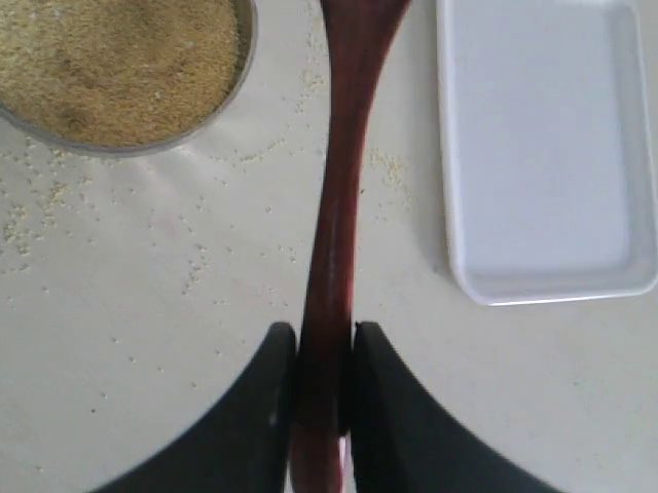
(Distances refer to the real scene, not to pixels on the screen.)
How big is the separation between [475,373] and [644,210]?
202mm

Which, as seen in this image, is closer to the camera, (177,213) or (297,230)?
(177,213)

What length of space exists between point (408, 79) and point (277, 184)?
125mm

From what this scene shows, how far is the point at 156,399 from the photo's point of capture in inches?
11.33

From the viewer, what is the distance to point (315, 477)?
0.337ft

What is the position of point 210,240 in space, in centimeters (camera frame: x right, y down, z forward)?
(-7.0, 1.0, 30.5)

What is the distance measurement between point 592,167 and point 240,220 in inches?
11.30

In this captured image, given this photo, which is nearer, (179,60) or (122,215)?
(179,60)

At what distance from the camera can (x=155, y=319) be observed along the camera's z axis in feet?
0.956

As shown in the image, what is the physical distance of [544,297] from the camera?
14.51 inches

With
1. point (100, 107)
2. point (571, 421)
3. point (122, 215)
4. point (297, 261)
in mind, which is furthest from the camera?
point (571, 421)

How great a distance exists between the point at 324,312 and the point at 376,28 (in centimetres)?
6.3

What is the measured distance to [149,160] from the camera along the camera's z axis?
11.72 inches

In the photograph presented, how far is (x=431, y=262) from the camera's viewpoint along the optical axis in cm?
35.3

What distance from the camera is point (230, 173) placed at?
0.313 metres

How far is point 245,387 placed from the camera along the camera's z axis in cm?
8.6

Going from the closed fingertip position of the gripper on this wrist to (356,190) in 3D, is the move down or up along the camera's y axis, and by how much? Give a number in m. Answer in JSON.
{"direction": "up", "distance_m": 0.039}

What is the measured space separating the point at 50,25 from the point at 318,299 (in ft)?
0.731

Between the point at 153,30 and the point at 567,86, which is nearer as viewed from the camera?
the point at 153,30

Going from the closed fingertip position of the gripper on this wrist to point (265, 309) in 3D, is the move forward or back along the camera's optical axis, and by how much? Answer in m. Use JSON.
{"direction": "forward", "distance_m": 0.192}

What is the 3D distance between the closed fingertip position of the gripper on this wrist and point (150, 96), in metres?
0.194

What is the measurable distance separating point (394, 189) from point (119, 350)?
19.9 centimetres

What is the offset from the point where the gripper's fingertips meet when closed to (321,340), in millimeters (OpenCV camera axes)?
(-1, -8, -16)

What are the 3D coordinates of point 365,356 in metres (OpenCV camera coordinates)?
(0.008, 0.026, 0.098)

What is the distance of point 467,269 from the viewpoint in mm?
358

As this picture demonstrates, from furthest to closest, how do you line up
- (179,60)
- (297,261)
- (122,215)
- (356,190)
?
(297,261) → (122,215) → (179,60) → (356,190)

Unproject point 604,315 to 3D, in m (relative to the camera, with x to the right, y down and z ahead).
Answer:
(0.216, 0.071, 0.399)
